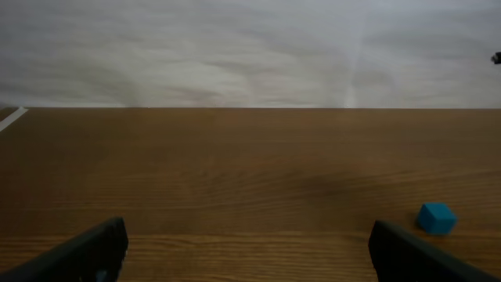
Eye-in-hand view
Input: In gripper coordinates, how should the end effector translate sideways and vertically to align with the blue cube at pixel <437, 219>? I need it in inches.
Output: Right by 8.5 in, down by 5.5 in
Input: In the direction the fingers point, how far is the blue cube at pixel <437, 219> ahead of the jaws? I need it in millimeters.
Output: 168 mm
